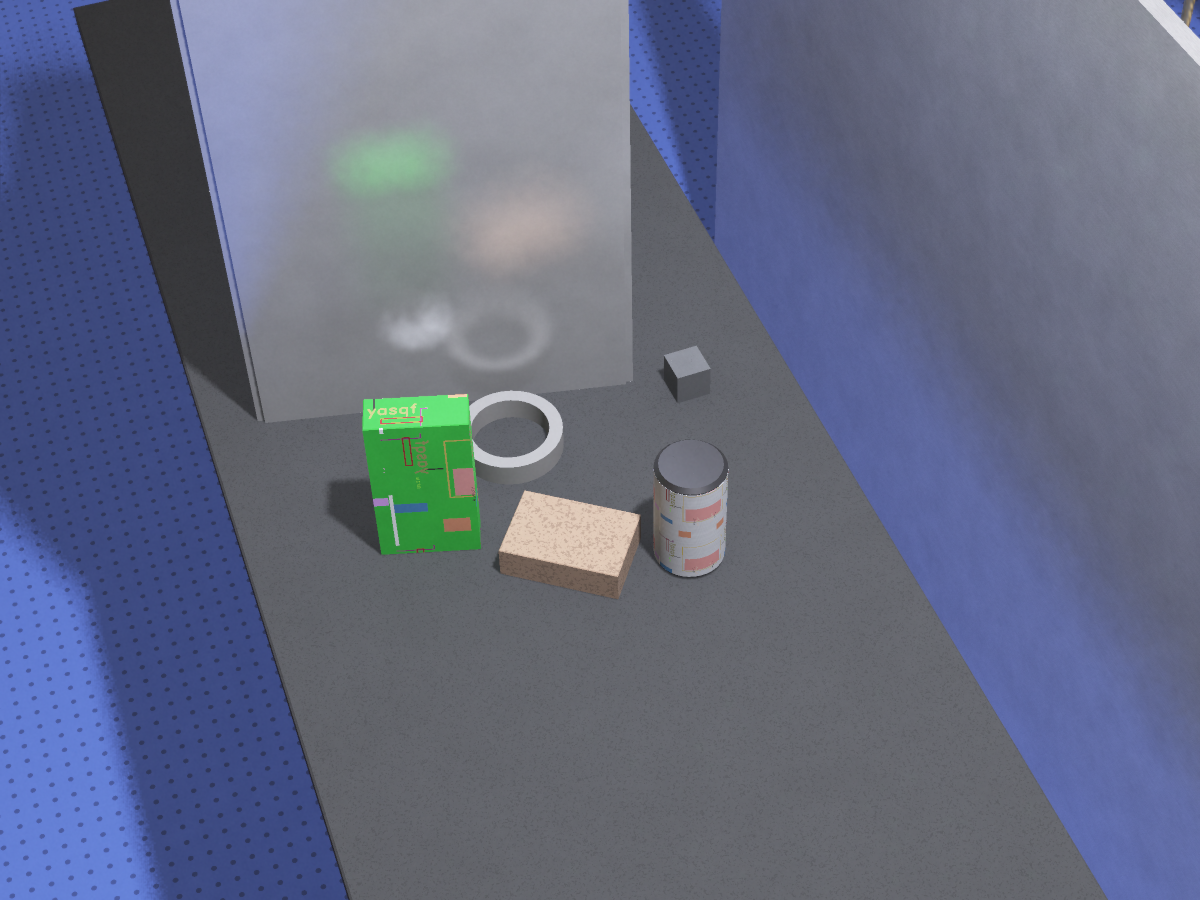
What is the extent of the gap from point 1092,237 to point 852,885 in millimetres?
713

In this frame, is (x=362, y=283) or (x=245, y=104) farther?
(x=362, y=283)

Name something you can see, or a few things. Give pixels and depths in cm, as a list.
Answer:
- box [422, 473]: 180.6 cm

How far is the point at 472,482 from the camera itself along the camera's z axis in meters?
1.818

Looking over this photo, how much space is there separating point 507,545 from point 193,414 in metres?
1.369

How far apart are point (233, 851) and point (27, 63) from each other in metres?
1.763

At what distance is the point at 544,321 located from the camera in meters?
1.952

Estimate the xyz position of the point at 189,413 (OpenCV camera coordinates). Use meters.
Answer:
(-0.626, -0.056, 3.099)

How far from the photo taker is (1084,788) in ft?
7.735

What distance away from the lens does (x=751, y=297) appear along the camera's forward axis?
306.5 cm

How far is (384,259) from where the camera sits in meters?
1.869

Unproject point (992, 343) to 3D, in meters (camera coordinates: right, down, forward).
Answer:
(0.440, -0.119, 2.275)

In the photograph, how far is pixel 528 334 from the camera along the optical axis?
1.962 m

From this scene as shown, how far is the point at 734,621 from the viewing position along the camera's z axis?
182.4cm

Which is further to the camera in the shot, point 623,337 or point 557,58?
point 623,337

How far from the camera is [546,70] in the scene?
5.699ft

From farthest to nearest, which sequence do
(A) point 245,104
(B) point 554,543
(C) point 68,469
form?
1. (C) point 68,469
2. (B) point 554,543
3. (A) point 245,104

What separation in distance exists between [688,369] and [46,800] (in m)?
1.157
